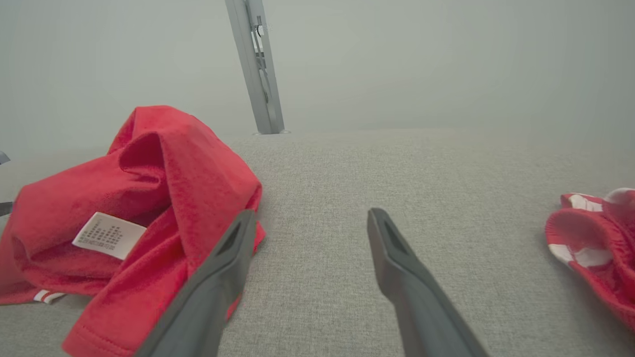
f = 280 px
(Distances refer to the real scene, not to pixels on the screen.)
The distance from the spot at [15, 327] to the spot at [418, 92] is 72.0 centimeters.
The camera sees the spot at [418, 92] at a depth of 64.8 centimeters.
The spot at [540, 202] appears at a camera distance of 25.1 centimeters.
Along the camera's viewing axis, the spot at [192, 41] is 62.9 centimeters out.
Out of the spot at [250, 97] and the spot at [15, 327], the one further from the camera is the spot at [250, 97].
